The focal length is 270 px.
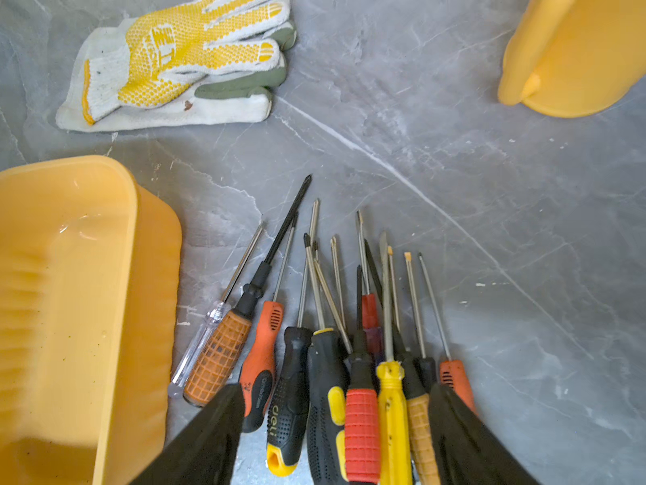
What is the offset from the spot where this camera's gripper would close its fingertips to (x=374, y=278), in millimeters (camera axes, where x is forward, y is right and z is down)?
(107, 37, -26)

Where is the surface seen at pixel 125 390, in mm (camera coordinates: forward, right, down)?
(171, -123, 86)

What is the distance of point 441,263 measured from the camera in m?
0.208

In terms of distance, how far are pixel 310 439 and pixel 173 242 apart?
179 mm

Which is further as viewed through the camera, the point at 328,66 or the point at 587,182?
the point at 328,66

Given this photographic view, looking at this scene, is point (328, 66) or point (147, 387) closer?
point (147, 387)

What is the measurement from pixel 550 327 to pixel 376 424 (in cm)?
13.9

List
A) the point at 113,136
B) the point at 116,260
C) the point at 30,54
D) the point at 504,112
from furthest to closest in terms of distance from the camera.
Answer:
1. the point at 30,54
2. the point at 113,136
3. the point at 116,260
4. the point at 504,112

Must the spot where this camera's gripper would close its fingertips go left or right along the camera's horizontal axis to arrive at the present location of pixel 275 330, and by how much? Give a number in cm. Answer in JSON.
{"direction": "left", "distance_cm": 3.8}

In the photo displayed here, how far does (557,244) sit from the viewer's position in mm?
196

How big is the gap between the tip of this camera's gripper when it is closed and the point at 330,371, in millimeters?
84

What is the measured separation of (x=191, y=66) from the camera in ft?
0.875

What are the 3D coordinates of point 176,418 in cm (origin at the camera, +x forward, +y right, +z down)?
(21.9, -11.7, 13.1)

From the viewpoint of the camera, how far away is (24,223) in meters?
0.245

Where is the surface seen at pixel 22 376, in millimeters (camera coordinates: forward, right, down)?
(243, -266, 110)

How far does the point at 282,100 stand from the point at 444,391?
0.263m

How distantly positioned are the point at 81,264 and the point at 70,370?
0.089m

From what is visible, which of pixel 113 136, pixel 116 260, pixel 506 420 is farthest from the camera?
pixel 113 136

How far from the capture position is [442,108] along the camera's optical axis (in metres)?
0.235

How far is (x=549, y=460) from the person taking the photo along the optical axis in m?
0.170

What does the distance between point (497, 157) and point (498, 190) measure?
0.027 m

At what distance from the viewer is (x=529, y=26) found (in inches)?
5.99

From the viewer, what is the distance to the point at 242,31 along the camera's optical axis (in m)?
0.267

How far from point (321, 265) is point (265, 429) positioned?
0.123m

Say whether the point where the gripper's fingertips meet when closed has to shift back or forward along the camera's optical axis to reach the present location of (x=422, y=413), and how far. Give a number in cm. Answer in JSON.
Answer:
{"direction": "forward", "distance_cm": 6.3}

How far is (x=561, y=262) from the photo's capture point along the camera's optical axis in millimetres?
193

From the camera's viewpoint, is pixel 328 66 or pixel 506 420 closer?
pixel 506 420
